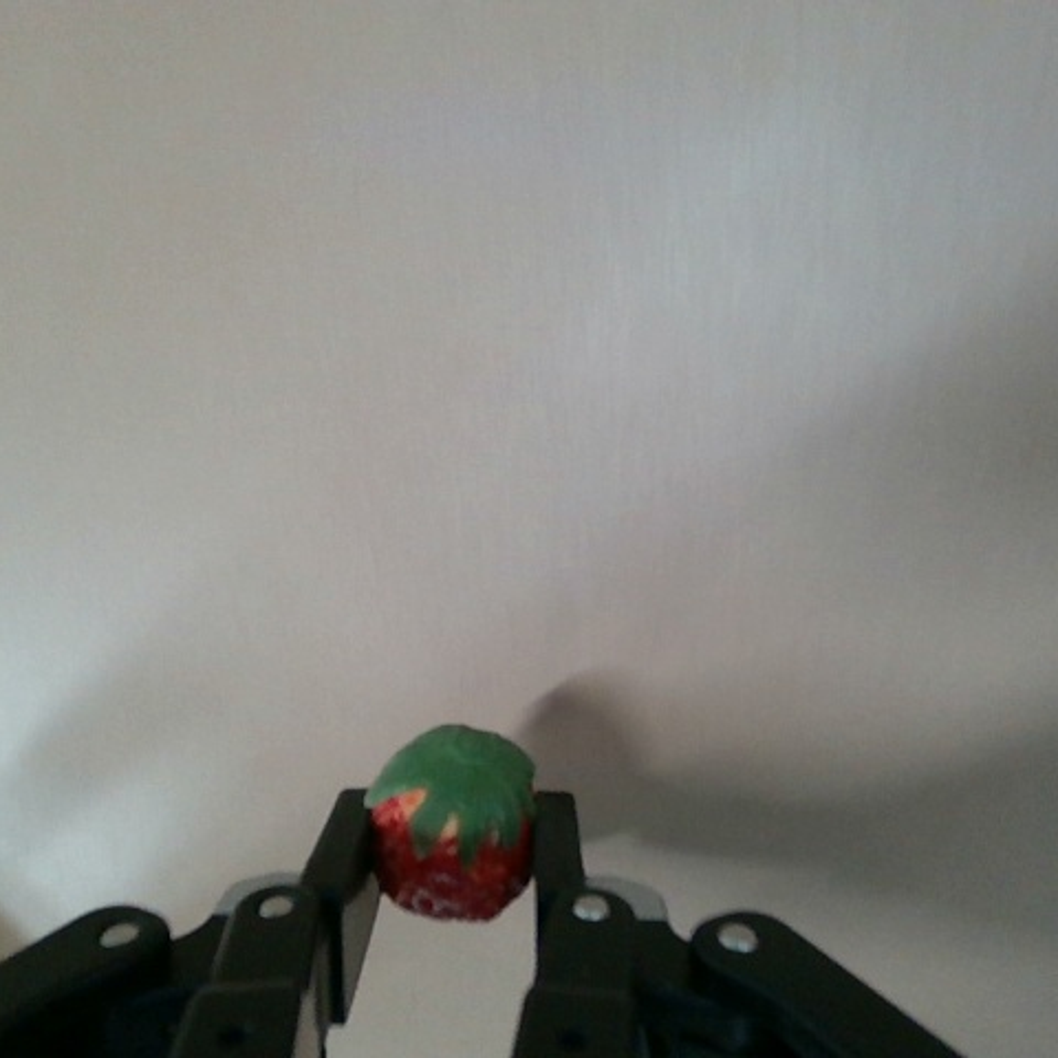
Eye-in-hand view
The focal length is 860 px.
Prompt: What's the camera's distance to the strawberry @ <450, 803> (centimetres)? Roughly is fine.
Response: 14

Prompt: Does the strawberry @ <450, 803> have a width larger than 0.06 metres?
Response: No.

